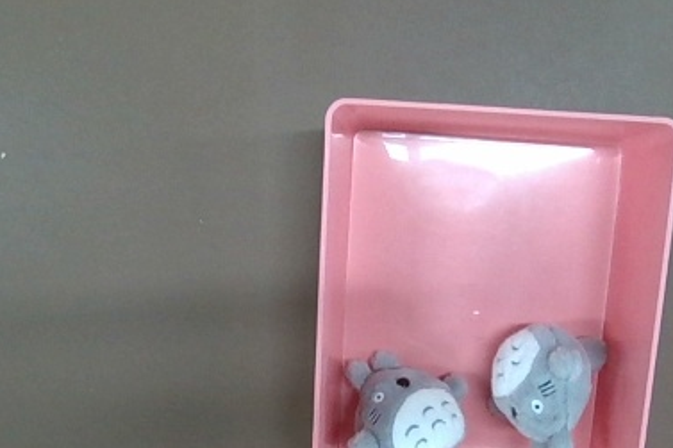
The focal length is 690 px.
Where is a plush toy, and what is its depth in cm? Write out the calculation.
Location: (409, 418)
Opposite edges: (357, 421), (463, 421)
Size in the image = 463 - 357 = 106 px
True size ~ 8.3 cm
Distance = focal length * true size / size in the image = 690 * 8.3 / 106 = 54.0 cm
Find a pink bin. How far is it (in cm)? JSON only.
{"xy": [477, 222], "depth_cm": 57.0}
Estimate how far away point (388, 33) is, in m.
0.55
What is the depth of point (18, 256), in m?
0.58
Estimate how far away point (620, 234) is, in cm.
55.7
